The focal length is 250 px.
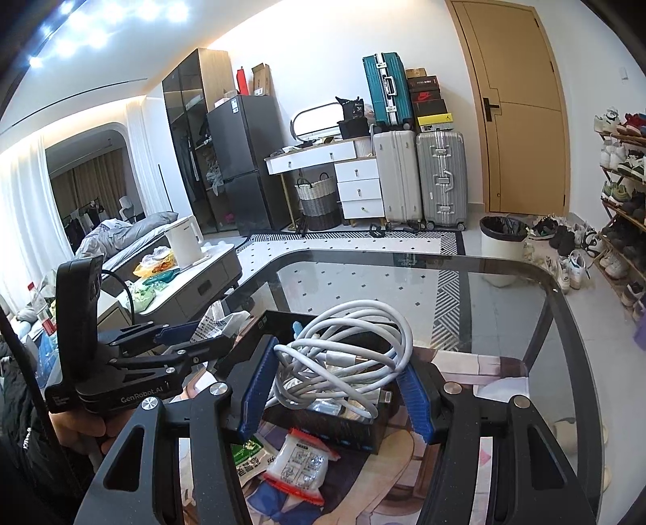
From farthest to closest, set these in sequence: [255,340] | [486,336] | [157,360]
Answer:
1. [486,336]
2. [255,340]
3. [157,360]

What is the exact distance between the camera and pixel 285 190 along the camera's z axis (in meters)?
2.259

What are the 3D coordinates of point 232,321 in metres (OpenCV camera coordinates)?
(-0.091, 0.037, 0.206)

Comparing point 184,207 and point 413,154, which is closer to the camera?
point 413,154

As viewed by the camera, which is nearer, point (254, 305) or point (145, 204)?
point (254, 305)

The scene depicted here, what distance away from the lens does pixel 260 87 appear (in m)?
1.905

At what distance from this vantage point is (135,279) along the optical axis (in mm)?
1066

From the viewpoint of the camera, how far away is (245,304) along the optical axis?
508 mm

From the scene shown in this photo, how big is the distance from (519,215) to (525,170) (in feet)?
1.398

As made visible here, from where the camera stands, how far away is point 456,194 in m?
1.533

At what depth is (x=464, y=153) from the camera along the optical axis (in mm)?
1362

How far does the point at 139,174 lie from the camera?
8.084ft

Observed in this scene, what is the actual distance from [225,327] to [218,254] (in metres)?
1.010

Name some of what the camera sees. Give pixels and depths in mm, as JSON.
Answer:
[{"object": "pouch", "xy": [218, 319], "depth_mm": 218}, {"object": "box", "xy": [323, 424], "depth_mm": 191}, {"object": "red-edged sachet pack", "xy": [298, 468], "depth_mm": 174}]

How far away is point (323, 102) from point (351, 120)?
22.62 inches

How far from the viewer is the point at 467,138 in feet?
5.418

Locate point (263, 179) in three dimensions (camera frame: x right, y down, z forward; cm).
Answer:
(-66.5, -93.4, 210.4)

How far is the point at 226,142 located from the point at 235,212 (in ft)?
2.496
